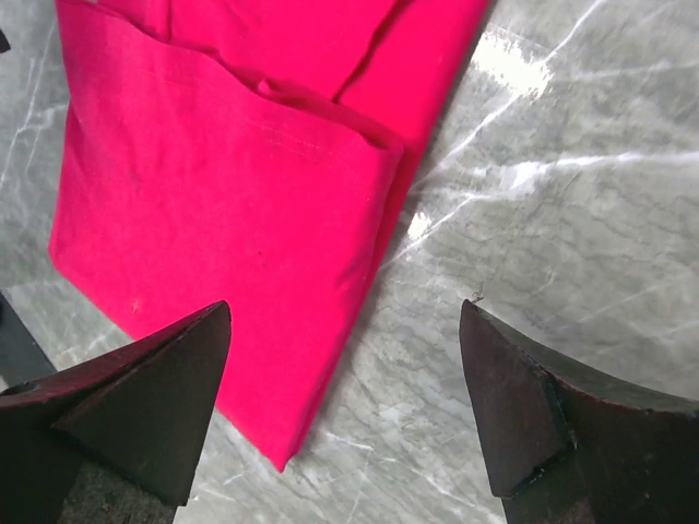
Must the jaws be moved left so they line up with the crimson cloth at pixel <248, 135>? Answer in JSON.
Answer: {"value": true}
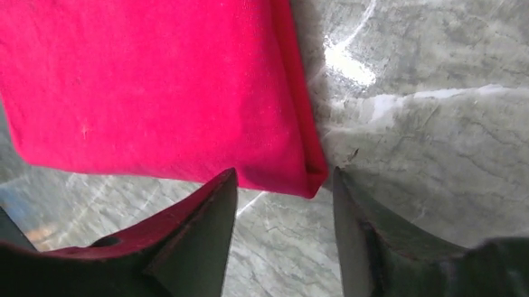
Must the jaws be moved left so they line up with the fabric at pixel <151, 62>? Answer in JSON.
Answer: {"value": true}
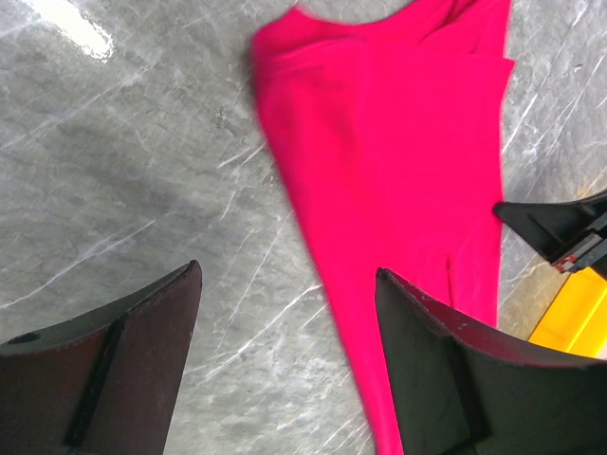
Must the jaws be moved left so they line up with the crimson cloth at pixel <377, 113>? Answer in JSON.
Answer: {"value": false}
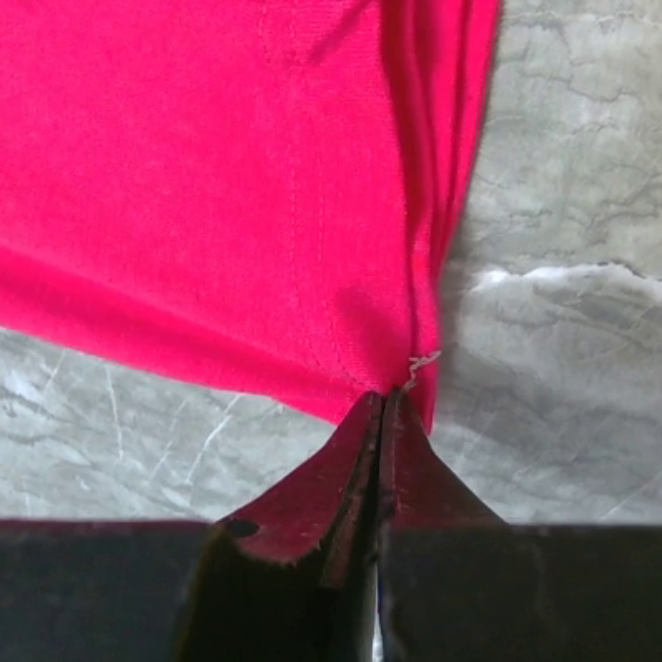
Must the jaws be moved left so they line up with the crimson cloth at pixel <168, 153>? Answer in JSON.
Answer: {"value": true}
